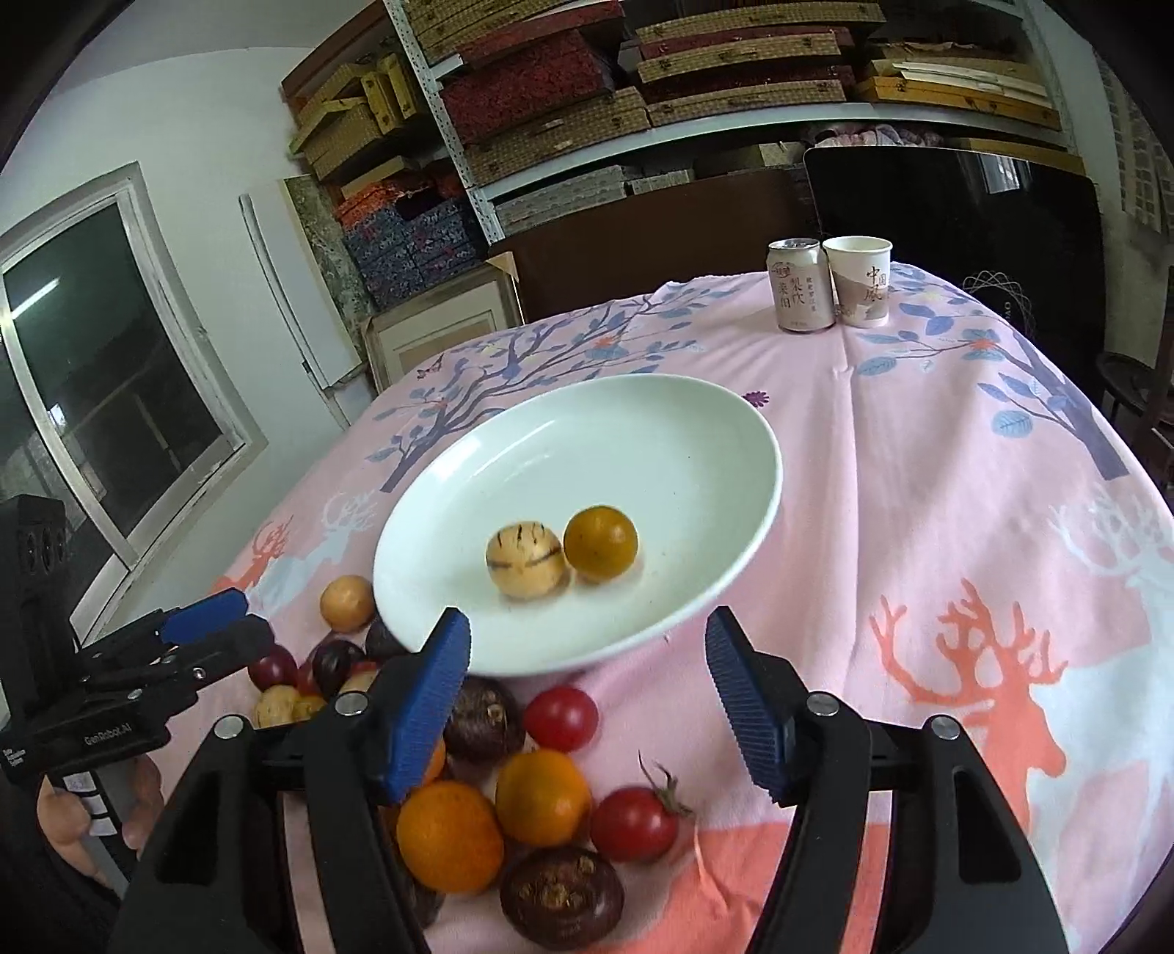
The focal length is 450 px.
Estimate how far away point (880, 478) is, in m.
0.220
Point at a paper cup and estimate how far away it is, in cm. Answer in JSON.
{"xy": [859, 279], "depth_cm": 33.6}
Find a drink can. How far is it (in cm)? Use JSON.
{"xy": [799, 284], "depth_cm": 36.8}
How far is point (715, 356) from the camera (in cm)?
41.4
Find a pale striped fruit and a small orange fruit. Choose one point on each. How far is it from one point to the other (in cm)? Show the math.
Pale striped fruit: pixel (526, 561), depth ~ 23.3 cm
Small orange fruit: pixel (599, 544), depth ~ 21.5 cm
Difference in the image plane ~ 3.9 cm
Depth difference = 23.3 - 21.5 = 1.8 cm
Total distance = sqrt(difference in the image plane**2 + depth difference**2) = sqrt(3.9**2 + 1.8**2) = 4.3 cm
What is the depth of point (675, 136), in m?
0.880
